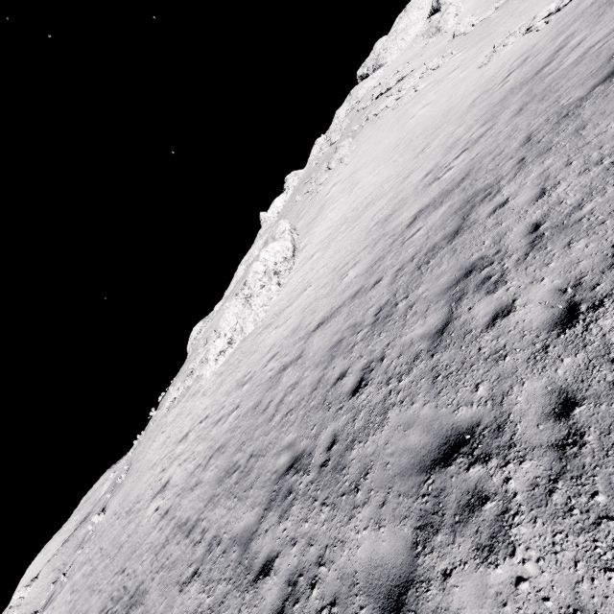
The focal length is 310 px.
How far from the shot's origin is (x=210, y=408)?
1728 centimetres

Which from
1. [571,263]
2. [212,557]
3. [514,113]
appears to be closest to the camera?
[571,263]

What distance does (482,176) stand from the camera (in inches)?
398

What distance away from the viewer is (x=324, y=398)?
7887mm

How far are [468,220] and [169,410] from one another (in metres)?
25.0

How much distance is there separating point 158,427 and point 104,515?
6247mm

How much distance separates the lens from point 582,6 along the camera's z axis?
15.6 metres

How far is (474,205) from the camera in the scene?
29.2ft

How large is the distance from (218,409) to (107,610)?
7832 mm

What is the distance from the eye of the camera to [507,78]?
16.5m

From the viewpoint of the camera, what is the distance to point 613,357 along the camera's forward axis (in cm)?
320

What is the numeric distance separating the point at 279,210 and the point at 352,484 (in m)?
43.1

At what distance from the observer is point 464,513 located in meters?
3.25

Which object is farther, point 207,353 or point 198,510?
point 207,353

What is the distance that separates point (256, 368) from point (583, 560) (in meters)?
14.0

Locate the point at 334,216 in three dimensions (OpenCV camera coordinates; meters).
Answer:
(2.08, -6.89, 23.33)

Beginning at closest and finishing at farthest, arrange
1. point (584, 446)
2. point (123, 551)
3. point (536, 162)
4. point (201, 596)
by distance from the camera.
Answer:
point (584, 446) → point (201, 596) → point (536, 162) → point (123, 551)

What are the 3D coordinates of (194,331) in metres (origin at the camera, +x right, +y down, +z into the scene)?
(-14.88, 3.23, 40.53)

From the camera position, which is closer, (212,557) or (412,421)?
(412,421)

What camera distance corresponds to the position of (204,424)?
53.3ft

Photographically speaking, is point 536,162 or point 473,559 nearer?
point 473,559

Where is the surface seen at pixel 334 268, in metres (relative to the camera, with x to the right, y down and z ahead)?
(1.47, -2.09, 16.52)

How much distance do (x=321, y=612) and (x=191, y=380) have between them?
22.4 meters
